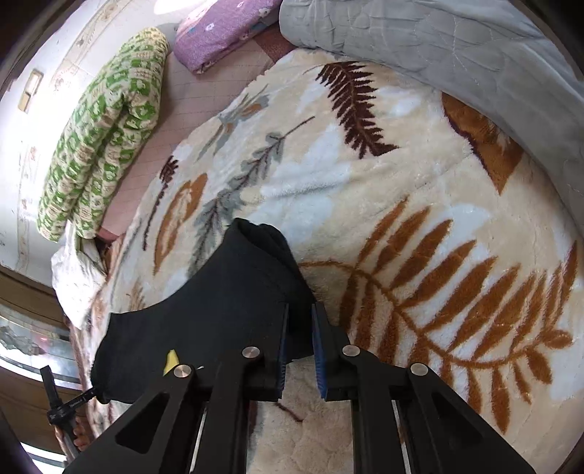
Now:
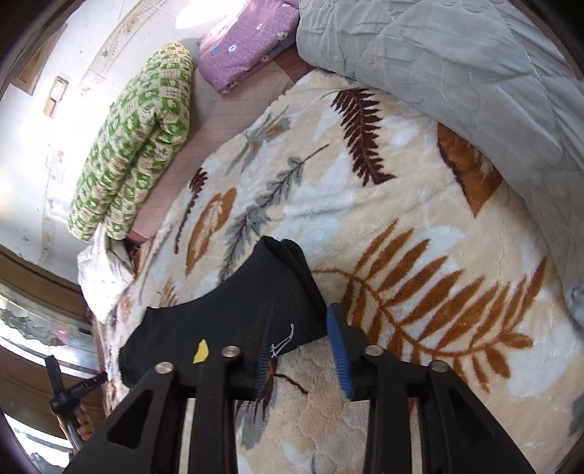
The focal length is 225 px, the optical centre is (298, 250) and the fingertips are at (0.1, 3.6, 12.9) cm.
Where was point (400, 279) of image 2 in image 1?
[419, 271]
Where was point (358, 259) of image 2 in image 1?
[361, 246]
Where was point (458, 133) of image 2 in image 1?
[468, 103]
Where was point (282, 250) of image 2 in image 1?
[260, 235]
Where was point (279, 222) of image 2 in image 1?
[256, 205]
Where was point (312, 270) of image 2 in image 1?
[300, 263]
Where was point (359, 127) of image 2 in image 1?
[350, 97]
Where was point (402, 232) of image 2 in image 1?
[416, 211]
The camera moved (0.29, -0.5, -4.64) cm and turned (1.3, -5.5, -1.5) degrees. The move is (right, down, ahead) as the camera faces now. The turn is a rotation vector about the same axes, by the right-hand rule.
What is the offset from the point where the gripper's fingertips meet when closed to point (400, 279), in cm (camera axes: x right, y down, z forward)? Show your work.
Match in image 1: (419, 271)
Lens distortion: noticeable, but triangulation still works here
Corrected for the turn = (419, 271) rotated by (-1.3, 5.5, 1.5) degrees = (448, 281)
Shift in x = 448 − 400 = 48 px
Pixels from centre = 448 − 298 = 150 px
Depth = (focal length × move right − pixels from centre × move ahead) ÷ shift = (225 × 0.29 − 150 × (-4.64)) ÷ 48 = (65.25 − (-696)) ÷ 48 = 761.25 ÷ 48 = 15.9 cm
Right of the camera ≈ 7.9 cm
Down from the camera ≈ 2.2 cm
From the fingertips = (right, down, depth) − fingertips = (7.9, 2.2, 15.9) − (0.1, 3.6, 12.9) = (7.8, -1.4, 3.0) cm
Between the fingers? no
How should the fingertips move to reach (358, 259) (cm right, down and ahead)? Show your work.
Match in image 1: (361, 246)
Lens distortion: small
Corrected for the turn = (361, 246) rotated by (-1.3, 5.5, 1.5) degrees = (385, 253)
Shift in x = 385 − 358 = 27 px
Pixels from centre = 385 − 298 = 87 px
Depth = (focal length × move right − pixels from centre × move ahead) ÷ shift = (225 × 0.29 − 87 × (-4.64)) ÷ 27 = (65.25 − (-403.68)) ÷ 27 = 468.93 ÷ 27 = 17.4 cm
Right of the camera ≈ 4.8 cm
Down from the camera ≈ 0.7 cm
From the fingertips = (right, down, depth) − fingertips = (4.8, 0.7, 17.4) − (0.1, 3.6, 12.9) = (4.7, -2.9, 4.5) cm
Between the fingers? no
